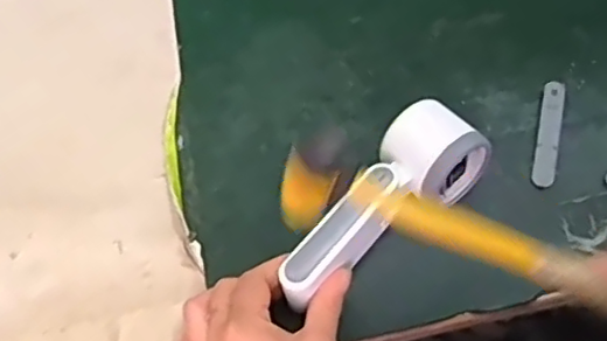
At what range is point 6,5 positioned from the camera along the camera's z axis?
25.04 inches

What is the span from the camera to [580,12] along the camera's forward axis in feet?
1.941

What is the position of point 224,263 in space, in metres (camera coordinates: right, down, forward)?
(-0.051, 0.061, 0.475)

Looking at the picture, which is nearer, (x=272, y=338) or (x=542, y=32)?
(x=272, y=338)

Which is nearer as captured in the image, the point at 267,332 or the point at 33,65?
the point at 267,332

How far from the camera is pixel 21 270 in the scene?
1.590 feet

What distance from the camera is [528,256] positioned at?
0.346 meters

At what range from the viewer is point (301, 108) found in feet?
1.811

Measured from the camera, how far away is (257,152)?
0.520m

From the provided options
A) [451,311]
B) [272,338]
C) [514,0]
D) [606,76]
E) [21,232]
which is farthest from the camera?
[514,0]

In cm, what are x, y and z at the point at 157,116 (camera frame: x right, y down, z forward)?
(-11.0, -4.1, 55.1)

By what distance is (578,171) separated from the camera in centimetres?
50.4

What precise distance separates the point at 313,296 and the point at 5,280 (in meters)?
0.207

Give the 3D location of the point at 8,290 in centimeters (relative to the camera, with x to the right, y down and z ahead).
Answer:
(-18.9, 7.7, 47.6)

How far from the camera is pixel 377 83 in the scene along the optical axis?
571mm

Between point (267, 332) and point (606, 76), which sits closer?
point (267, 332)

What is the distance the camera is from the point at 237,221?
494 mm

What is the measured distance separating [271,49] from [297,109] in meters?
0.068

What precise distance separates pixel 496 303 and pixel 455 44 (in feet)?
0.772

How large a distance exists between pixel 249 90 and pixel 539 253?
28.7cm

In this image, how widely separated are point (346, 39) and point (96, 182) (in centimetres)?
23.2

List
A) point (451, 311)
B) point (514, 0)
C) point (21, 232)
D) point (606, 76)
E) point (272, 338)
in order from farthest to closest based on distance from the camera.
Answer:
point (514, 0), point (606, 76), point (21, 232), point (451, 311), point (272, 338)

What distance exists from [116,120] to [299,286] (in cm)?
21.3
